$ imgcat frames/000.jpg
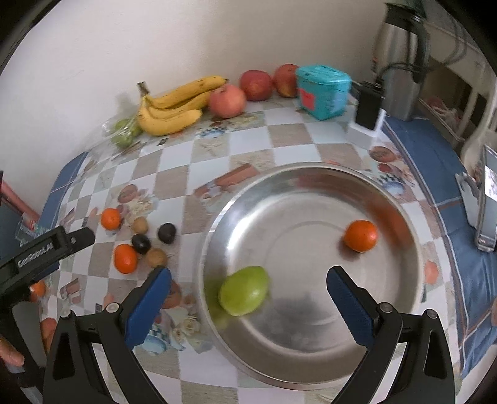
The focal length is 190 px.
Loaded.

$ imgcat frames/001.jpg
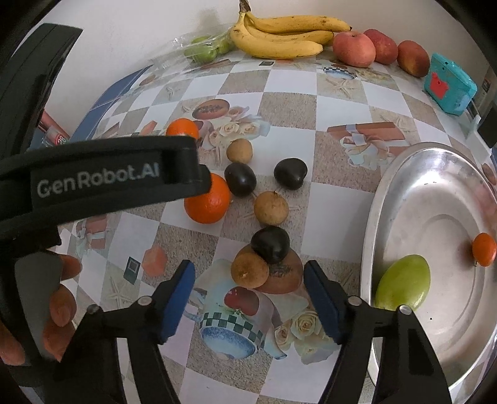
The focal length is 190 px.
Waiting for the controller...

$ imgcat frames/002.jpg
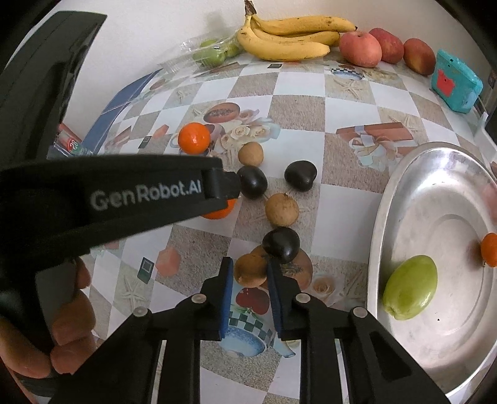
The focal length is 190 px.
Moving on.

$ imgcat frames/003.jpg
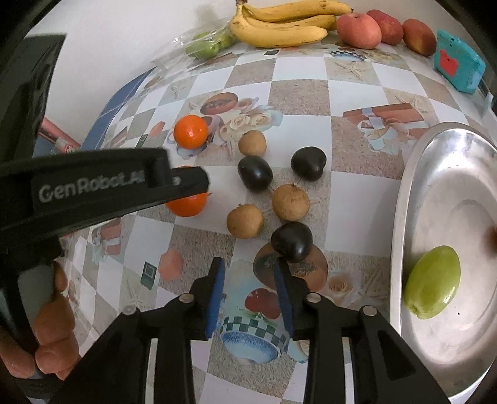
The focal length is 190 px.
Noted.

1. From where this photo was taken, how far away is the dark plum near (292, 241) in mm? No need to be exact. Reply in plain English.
Looking through the camera, the dark plum near (292, 241) is about 113mm away.
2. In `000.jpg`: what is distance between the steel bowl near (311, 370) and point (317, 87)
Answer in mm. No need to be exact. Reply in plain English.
The straight-line distance between the steel bowl near (311, 370) and point (317, 87) is 367mm.
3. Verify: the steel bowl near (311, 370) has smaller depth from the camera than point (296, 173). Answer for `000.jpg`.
Yes.
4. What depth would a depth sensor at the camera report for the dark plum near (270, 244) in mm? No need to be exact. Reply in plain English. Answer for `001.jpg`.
The dark plum near (270, 244) is at a depth of 125mm.
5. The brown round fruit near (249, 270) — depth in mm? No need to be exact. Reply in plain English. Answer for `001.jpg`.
Looking through the camera, the brown round fruit near (249, 270) is about 120mm away.
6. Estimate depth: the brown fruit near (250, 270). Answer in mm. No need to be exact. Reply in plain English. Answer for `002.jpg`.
The brown fruit near (250, 270) appears at a camera distance of 126mm.
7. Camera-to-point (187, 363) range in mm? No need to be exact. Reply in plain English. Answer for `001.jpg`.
Point (187, 363) sits 121mm from the camera.
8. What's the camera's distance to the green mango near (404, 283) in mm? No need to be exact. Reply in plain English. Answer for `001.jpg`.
From where the picture was taken, the green mango near (404, 283) is about 82mm away.
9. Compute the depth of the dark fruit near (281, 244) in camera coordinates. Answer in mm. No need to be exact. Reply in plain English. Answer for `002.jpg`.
In camera coordinates, the dark fruit near (281, 244) has a depth of 128mm.
